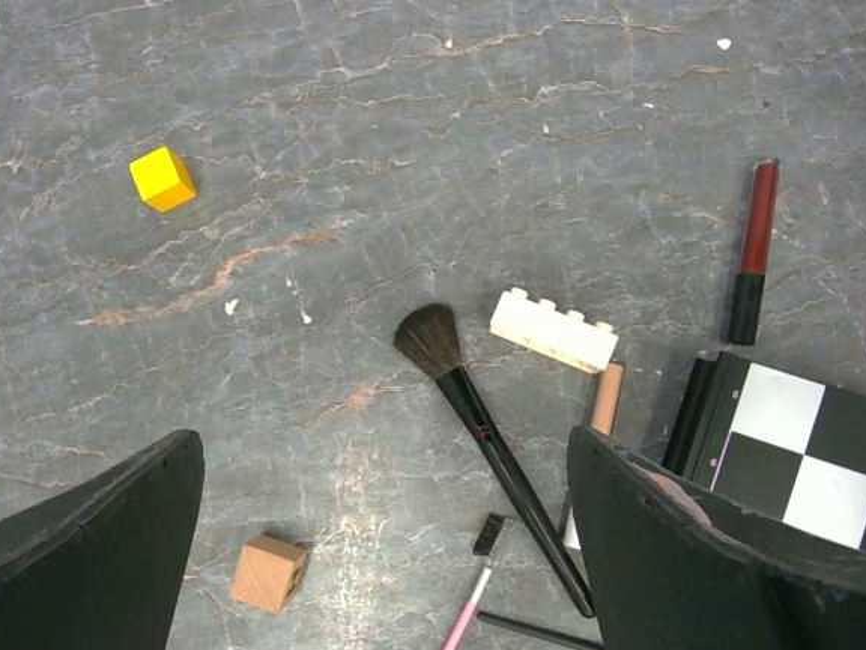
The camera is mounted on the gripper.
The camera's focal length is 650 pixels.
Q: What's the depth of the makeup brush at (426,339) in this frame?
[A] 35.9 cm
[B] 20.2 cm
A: A
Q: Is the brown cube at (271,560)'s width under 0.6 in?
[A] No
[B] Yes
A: A
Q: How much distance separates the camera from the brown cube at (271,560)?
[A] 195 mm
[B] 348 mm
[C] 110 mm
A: B
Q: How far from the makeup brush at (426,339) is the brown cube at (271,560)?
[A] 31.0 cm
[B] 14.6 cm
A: B
